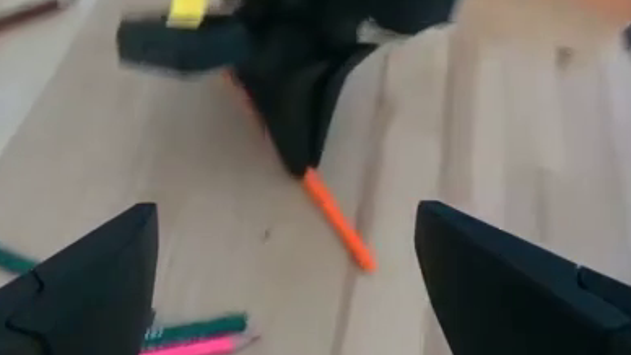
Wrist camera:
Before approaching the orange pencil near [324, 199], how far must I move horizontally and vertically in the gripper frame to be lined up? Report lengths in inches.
1.3 to the right and 3.0 down
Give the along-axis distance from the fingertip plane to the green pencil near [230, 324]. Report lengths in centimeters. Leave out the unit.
10.4
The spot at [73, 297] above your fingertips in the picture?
no
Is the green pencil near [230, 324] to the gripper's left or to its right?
left
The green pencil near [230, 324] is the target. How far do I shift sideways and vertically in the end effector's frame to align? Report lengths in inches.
0.7 to the left and 4.4 down
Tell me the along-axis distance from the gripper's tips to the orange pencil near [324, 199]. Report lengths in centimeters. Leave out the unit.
16.6
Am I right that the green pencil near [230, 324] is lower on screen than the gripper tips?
yes
